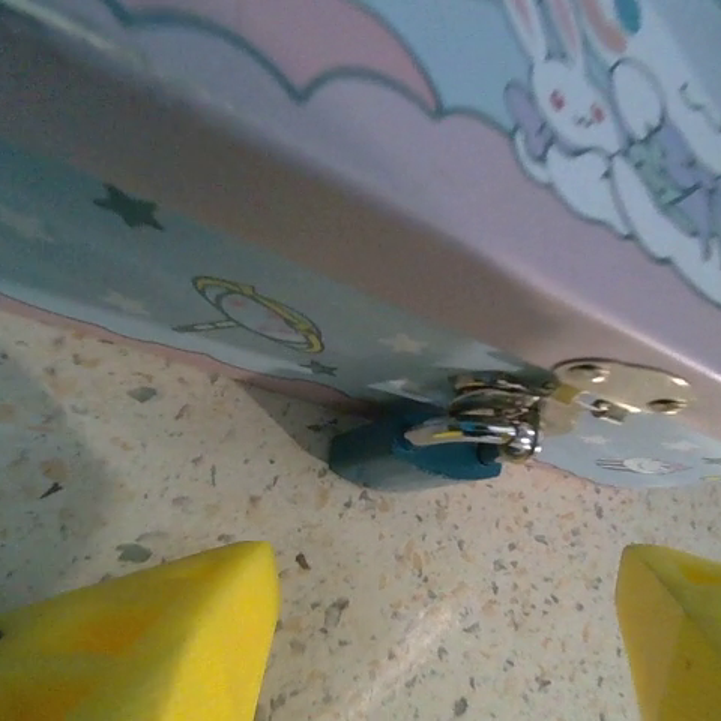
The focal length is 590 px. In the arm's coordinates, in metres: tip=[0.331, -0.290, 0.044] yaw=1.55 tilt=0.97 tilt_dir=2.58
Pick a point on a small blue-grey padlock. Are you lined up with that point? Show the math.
Small blue-grey padlock: at (407, 449)
Where the gripper would land if lowered vertically: (356, 568)
Gap right in the image: about -0.005 m (measured in the arm's xy plane; from this camera angle, the point appears right of the landing spot)
Gap up in the image: about 0.020 m
Image right, in the arm's axes = (cos(yaw), sin(yaw)) = (cos(1.55), sin(1.55)) = (0.021, 1.000)
Image up, in the arm's axes = (-sin(yaw), cos(yaw)) = (-1.000, 0.021)
Move = gap right * image right + gap up * image up = -0.005 * (0.021, 1.000) + 0.020 * (-1.000, 0.021) = (-0.020, -0.005) m
Target = tip + move = (0.331, -0.290) + (-0.020, -0.005) = (0.311, -0.295) m
Length of the move = sqrt((-0.020)^2 + (-0.005)^2) = 0.021 m
Lined up (within 0.02 m)? 0.021 >= 0.02, so no
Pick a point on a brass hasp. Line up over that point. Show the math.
Brass hasp: at (621, 386)
Where the gripper would land if lowered vertically: (356, 568)
Gap right in the image: about 0.004 m
Gap up in the image: about 0.024 m
Image right, in the arm's axes = (cos(yaw), sin(yaw)) = (cos(1.55), sin(1.55)) = (0.021, 1.000)
Image up, in the arm's axes = (-sin(yaw), cos(yaw)) = (-1.000, 0.021)
Move = gap right * image right + gap up * image up = 0.004 * (0.021, 1.000) + 0.024 * (-1.000, 0.021) = (-0.024, 0.005) m
Target = tip + move = (0.331, -0.290) + (-0.024, 0.005) = (0.307, -0.285) m
Length of the move = sqrt((-0.024)^2 + 0.005^2) = 0.025 m
Lined up to begin with (within 0.02 m)? 0.025 >= 0.02, so no
